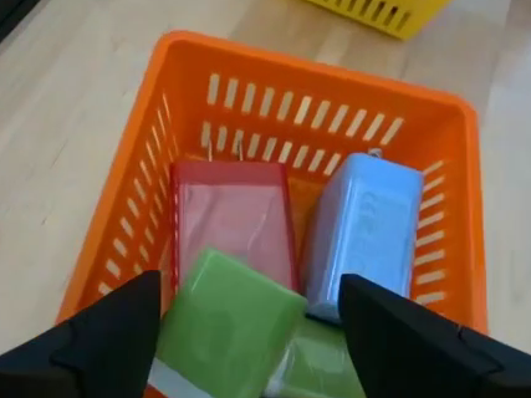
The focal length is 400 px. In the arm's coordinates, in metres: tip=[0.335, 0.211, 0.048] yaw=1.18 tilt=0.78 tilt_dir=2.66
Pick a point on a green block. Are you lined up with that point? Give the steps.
Green block: pixel (220, 326)
Spot straight below the gripper: (248, 289)
Offset right in the image ~ -0.008 m
Offset up in the image ~ -0.011 m
Image right, in the arm's axes = (cos(yaw), sin(yaw)) = (cos(1.18), sin(1.18)) = (0.381, 0.925)
Image up, in the arm's axes = (-sin(yaw), cos(yaw)) = (-0.925, 0.381)
Move = offset right * image right + offset up * image up = -0.008 * (0.381, 0.925) + (-0.011) * (-0.925, 0.381) = (0.007, -0.012) m
Goal = tip + move = (0.335, 0.211) + (0.007, -0.012) = (0.342, 0.199) m
Distance to move = sqrt(0.007**2 + (-0.012)**2) = 0.014 m
Lined up (within 0.02 m)? 0.014 < 0.02, so yes
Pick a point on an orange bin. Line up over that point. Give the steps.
Orange bin: pixel (121, 189)
Spot straight below the gripper: (248, 289)
Offset right in the image ~ -0.037 m
Offset up in the image ~ 0.029 m
Image right, in the arm's axes = (cos(yaw), sin(yaw)) = (cos(1.18), sin(1.18)) = (0.381, 0.925)
Image up, in the arm's axes = (-sin(yaw), cos(yaw)) = (-0.925, 0.381)
Move = offset right * image right + offset up * image up = -0.037 * (0.381, 0.925) + 0.029 * (-0.925, 0.381) = (-0.041, -0.023) m
Goal = tip + move = (0.335, 0.211) + (-0.041, -0.023) = (0.294, 0.188) m
Distance to move = sqrt((-0.041)**2 + (-0.023)**2) = 0.047 m
Already lined up (within 0.02 m)? 0.047 >= 0.02, so no
